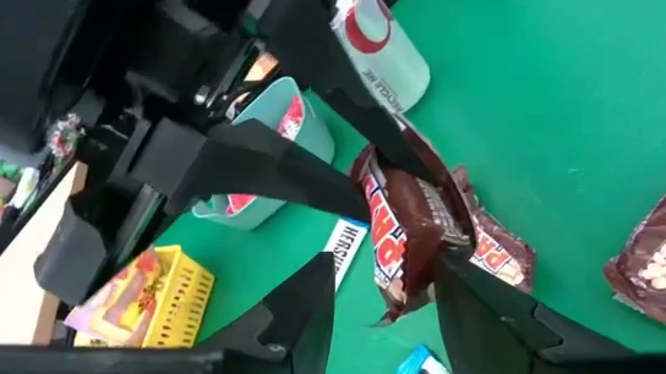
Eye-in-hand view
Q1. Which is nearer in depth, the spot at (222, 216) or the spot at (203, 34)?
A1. spot at (203, 34)

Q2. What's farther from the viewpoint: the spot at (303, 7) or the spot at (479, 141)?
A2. spot at (479, 141)

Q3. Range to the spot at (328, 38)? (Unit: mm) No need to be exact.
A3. 116

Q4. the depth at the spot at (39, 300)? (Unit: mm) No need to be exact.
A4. 700

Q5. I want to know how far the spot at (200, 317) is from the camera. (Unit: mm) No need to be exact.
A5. 397

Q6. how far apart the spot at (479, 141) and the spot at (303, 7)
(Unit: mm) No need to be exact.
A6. 216

